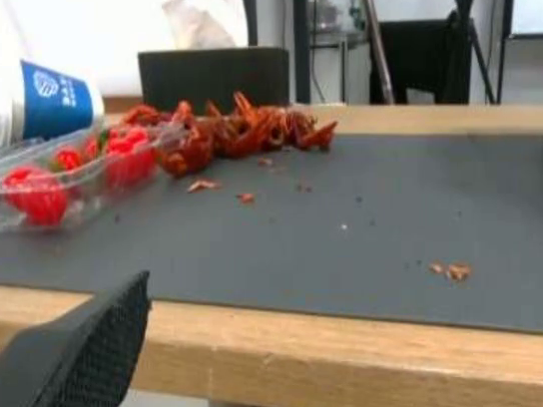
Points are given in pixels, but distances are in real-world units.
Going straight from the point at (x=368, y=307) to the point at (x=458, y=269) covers 5.7 cm.
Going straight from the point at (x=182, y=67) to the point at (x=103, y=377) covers 73.2 cm.
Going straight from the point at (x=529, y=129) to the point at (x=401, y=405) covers 47.7 cm.
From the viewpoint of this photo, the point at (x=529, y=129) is 56.9 cm away.
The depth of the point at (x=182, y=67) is 79.6 cm.
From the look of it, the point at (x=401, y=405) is 18.9 cm from the camera.
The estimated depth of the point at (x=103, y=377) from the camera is 9.5 cm.
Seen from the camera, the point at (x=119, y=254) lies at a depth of 30.9 cm.
